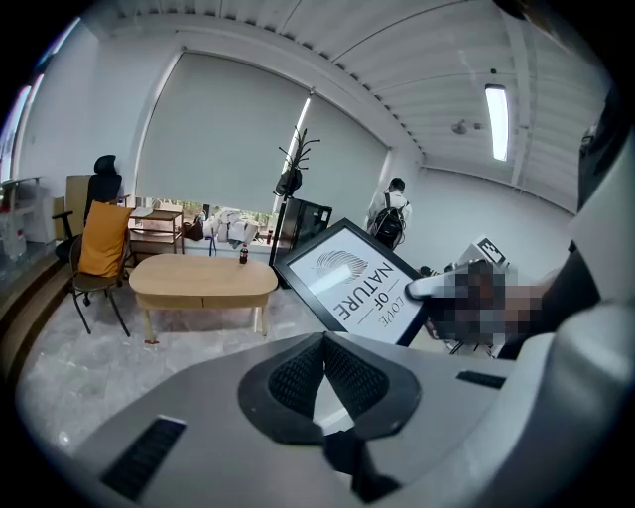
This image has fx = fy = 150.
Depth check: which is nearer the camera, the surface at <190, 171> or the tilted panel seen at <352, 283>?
The tilted panel seen at <352, 283>.

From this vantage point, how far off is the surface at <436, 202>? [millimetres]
About 2521 mm.

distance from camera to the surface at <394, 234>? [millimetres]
About 1460 mm.

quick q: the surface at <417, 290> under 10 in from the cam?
Yes.

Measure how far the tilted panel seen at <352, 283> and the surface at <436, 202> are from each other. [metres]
About 3.477 m.

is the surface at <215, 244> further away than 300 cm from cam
No.

